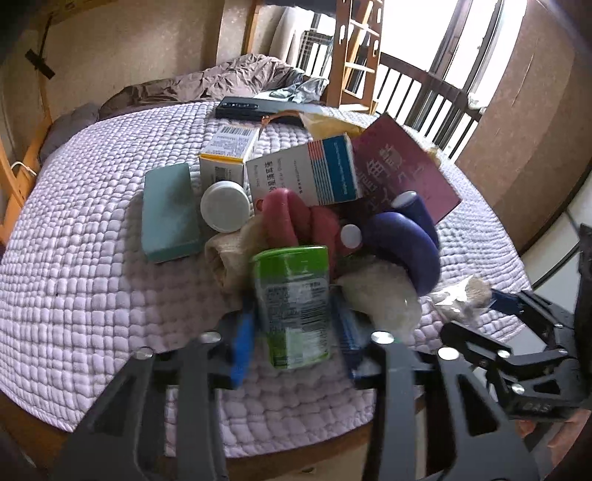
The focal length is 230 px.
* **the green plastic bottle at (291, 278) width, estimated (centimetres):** 3
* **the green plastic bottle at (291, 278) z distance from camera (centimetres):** 10
